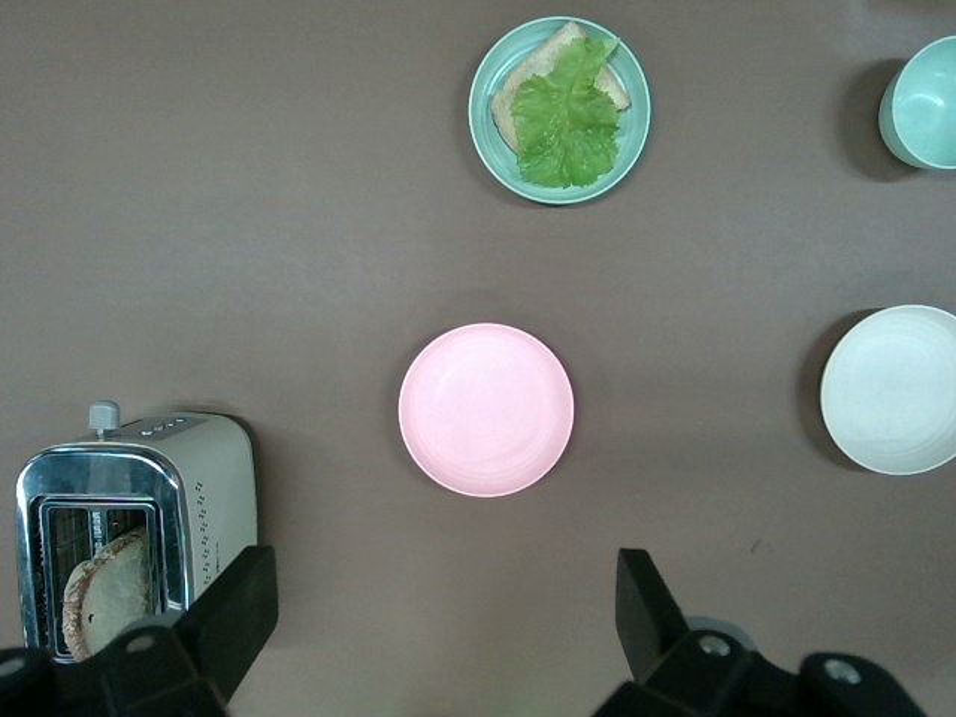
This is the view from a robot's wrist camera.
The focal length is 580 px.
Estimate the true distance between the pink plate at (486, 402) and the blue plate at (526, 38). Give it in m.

0.404

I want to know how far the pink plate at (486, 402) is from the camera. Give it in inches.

26.6

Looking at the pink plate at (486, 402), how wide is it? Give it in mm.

198

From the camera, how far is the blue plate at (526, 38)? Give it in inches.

24.6

